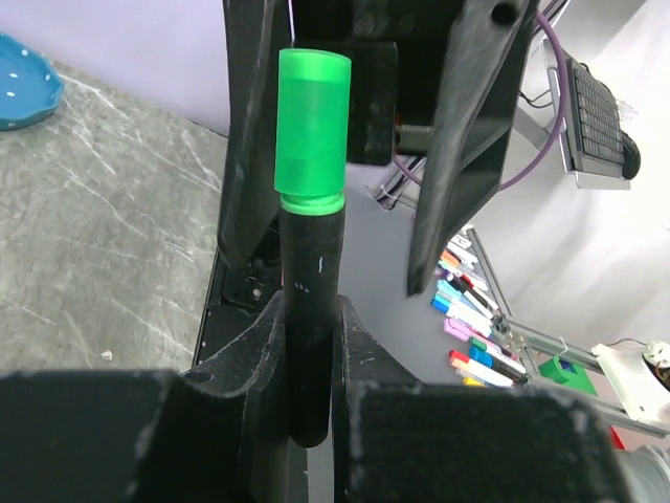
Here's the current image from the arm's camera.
**Question:** check: width of the green-tip marker near (315, 78) < 30 mm? Write 1 for yes and 0 for no.
**Answer:** 1

